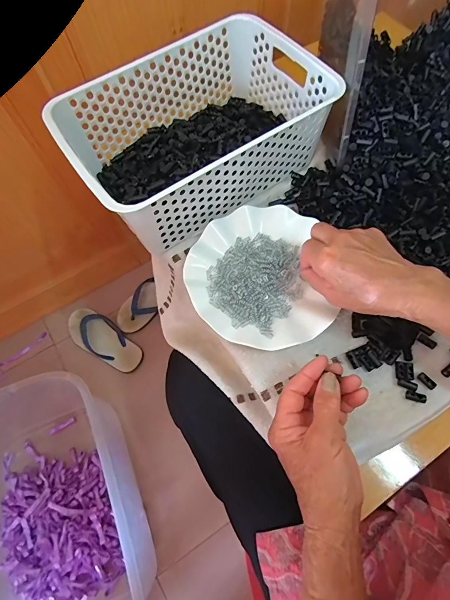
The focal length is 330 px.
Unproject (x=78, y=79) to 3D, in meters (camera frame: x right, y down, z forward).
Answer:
(-0.224, -0.335, 0.508)

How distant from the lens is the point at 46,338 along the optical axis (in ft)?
2.960

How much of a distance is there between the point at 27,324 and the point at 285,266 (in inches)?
31.02

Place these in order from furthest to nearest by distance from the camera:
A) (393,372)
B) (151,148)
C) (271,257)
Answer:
(151,148) → (271,257) → (393,372)

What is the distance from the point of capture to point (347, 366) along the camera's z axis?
14.55 inches

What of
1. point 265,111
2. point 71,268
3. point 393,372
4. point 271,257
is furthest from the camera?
point 71,268

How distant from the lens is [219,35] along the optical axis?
1.468 ft

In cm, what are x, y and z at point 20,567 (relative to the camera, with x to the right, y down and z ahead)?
(-41.8, 54.7, 68.1)

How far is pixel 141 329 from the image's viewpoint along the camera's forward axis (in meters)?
0.911

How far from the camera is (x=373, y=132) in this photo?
400mm

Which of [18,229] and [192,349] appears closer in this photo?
[192,349]

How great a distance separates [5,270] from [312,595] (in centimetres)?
79.9

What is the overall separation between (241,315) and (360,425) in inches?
6.60

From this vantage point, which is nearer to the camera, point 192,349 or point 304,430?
point 304,430

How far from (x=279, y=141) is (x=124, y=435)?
2.390 ft

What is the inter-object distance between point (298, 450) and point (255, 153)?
307mm

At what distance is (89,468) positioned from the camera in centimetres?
76.9

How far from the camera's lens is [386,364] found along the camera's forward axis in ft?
1.201

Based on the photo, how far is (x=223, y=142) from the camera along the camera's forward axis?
419mm

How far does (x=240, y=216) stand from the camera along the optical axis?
0.430 metres

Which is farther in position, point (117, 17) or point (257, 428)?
point (117, 17)

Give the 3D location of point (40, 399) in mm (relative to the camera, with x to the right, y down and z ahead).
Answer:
(-500, 268, 900)

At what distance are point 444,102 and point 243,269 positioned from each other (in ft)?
1.070
